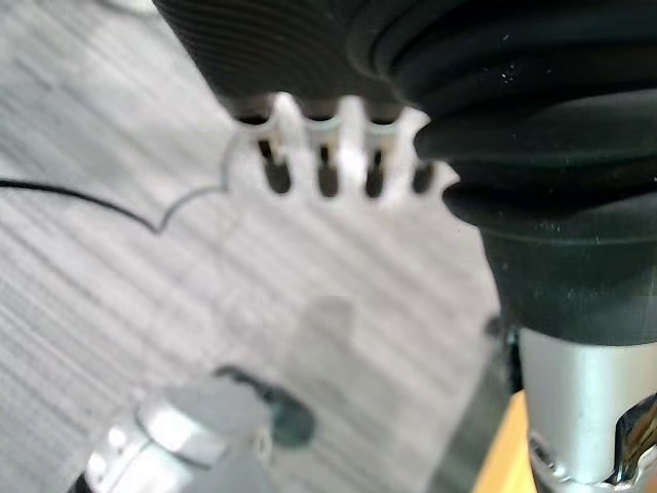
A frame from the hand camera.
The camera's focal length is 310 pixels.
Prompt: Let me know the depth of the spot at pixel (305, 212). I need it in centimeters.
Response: The depth is 58.9 cm.

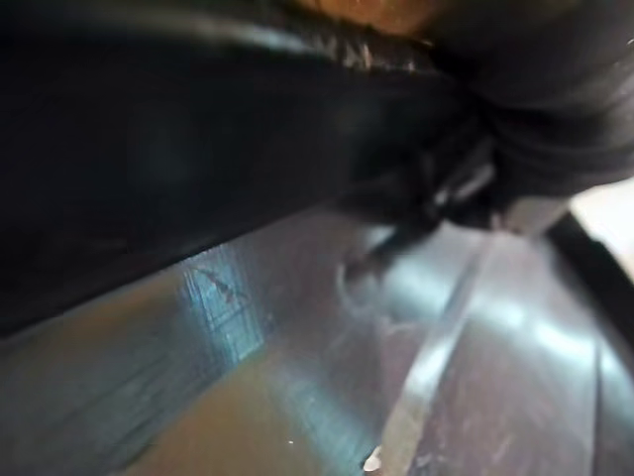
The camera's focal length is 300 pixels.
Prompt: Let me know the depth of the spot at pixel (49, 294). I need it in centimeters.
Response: The depth is 5.0 cm.

